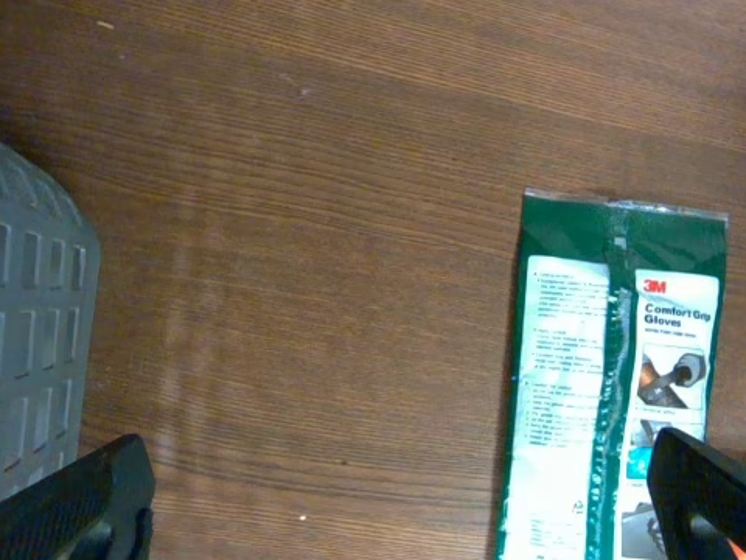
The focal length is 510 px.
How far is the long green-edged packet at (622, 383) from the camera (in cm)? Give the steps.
Physical size: about 13.0 cm
Edges: (513, 375), (710, 390)
Size in pixels = sqrt((710 - 513)^2 + (390 - 375)^2) = 198 px
Depth = focal length * physical size / size in pixels = 510 * 13.0 / 198 = 33.5 cm
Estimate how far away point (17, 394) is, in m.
0.219
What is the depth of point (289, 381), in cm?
31.3
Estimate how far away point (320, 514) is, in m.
0.312
